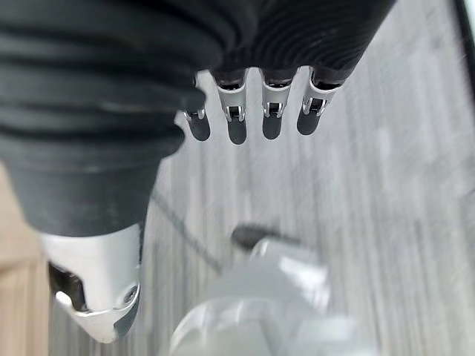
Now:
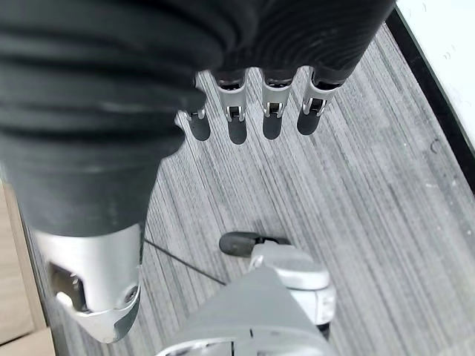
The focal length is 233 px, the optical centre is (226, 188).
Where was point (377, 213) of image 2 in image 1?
[396, 246]
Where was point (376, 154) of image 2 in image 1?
[412, 189]
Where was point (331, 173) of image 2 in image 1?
[361, 193]
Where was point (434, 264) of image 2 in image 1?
[438, 312]
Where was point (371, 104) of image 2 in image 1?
[420, 139]
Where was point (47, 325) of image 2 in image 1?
hidden
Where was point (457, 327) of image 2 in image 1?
out of view
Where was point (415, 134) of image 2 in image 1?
[456, 181]
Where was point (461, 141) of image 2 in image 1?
out of view
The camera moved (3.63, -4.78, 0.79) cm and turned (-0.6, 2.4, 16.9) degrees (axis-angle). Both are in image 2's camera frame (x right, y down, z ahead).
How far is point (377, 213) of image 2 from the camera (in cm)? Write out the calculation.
Same point in image 1: (396, 246)
Lens distortion: small
Corrected for the turn = (396, 246) rotated by (0.6, -2.4, -16.9) degrees = (390, 193)
Shift in y = 193 - 213 = -20 px
Pixels from centre = 193 - 188 = 5 px
Depth = (focal length * move down - pixels from centre * move ahead) / shift = (233 * (-4.78) - 5 * 0.79) / (-20) = (-1113.74 - 3.95) / (-20) = -1117.69 / (-20) = 55.9 cm
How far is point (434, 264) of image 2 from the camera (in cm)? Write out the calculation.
Same point in image 1: (438, 312)
Lens distortion: small
Corrected for the turn = (438, 312) rotated by (0.6, -2.4, -16.9) degrees = (445, 242)
Shift in y = 242 - 264 = -22 px
Pixels from centre = 242 - 188 = 54 px
Depth = (focal length * move down - pixels from centre * move ahead) / shift = (233 * (-4.78) - 54 * 0.79) / (-22) = (-1113.74 - 42.66) / (-22) = -1156.4 / (-22) = 52.6 cm
